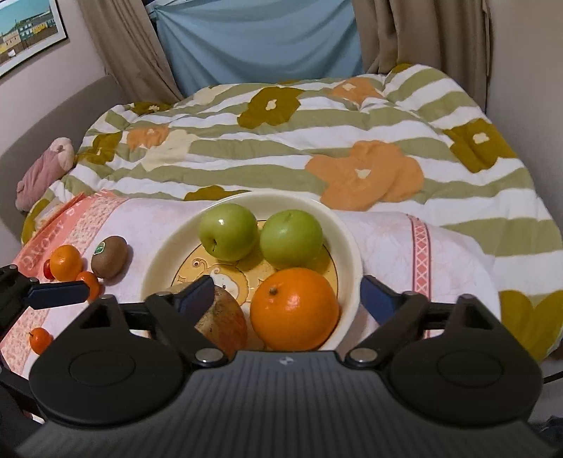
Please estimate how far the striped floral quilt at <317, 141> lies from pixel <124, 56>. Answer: Approximately 143.2 centimeters.
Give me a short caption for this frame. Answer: Gripper over a plate of fruit
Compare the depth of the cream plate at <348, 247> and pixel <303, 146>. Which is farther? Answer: Pixel <303, 146>.
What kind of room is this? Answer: a bedroom
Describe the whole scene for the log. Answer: A black gripper is in the foreground, in front of a round plate holding two green apples, an orange and a brownish fruit. More small round items lie to the left on a patterned cloth. Behind them is a bed with a striped floral quilt, with curtains at the back.
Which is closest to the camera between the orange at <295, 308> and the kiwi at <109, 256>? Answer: The orange.
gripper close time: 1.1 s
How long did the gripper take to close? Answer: 1.1 s
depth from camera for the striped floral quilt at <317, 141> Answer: Approximately 69.9 centimeters.
